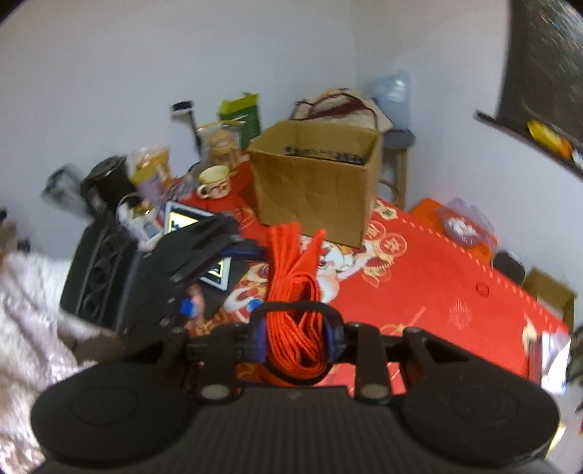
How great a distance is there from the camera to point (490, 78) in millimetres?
757

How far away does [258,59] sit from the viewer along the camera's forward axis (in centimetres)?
88.9

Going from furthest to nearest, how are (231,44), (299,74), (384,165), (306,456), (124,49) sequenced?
(384,165) > (299,74) > (231,44) > (124,49) > (306,456)

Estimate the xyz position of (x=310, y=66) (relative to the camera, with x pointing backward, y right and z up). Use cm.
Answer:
(-107.6, 7.5, 88.1)

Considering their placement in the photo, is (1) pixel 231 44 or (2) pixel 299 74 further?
(2) pixel 299 74

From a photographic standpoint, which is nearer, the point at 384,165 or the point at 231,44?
the point at 231,44

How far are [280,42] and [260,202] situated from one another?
790mm

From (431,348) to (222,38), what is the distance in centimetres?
108.9

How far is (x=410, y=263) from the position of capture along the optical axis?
2.015ft

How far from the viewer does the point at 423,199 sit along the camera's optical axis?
144.3cm

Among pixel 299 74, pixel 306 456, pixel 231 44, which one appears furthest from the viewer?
pixel 299 74

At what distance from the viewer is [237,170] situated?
3.011 ft

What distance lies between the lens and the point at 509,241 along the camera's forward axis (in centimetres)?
109.6

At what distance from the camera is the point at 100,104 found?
1.941 ft

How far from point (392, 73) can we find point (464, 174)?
628mm

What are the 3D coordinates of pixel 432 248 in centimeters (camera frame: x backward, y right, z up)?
(-63.9, 36.0, 0.5)

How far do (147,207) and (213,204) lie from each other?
0.21 meters

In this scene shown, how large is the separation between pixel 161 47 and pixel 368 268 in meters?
0.94

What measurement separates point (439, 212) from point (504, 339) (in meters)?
1.01

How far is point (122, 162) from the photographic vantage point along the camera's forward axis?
68.4 centimetres

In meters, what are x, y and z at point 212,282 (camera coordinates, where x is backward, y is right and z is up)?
(-0.595, -0.187, -0.073)

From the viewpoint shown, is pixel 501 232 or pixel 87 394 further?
pixel 501 232

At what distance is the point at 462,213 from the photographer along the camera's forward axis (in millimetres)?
1232
